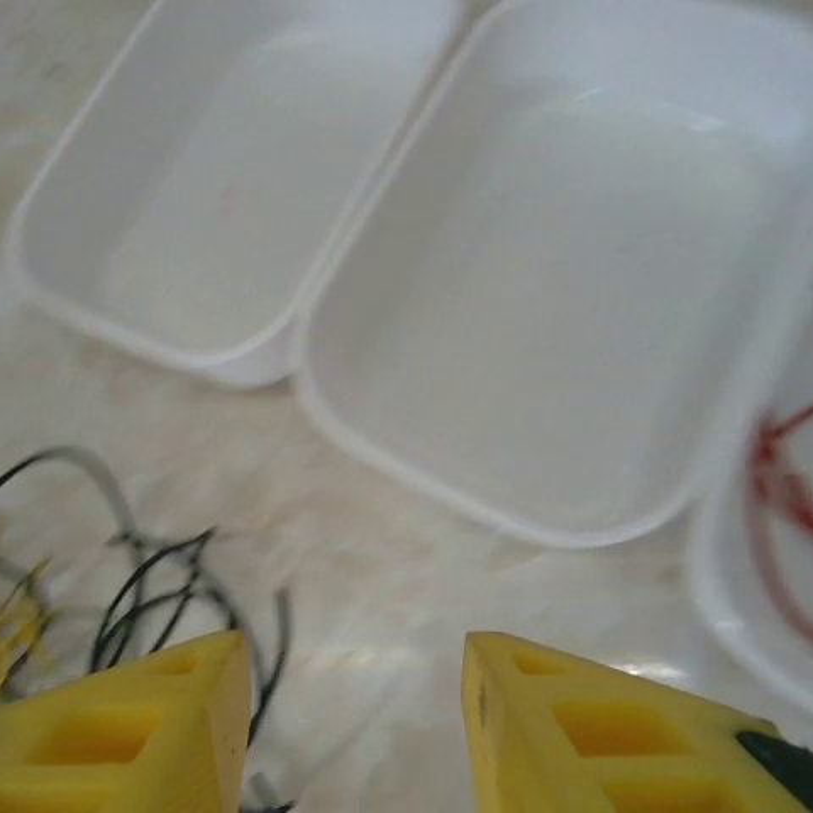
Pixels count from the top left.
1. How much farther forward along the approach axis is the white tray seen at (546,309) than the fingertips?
about 9.4in
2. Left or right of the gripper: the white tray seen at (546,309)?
right
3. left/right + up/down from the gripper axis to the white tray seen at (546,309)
3.7in right, then 0.8in down
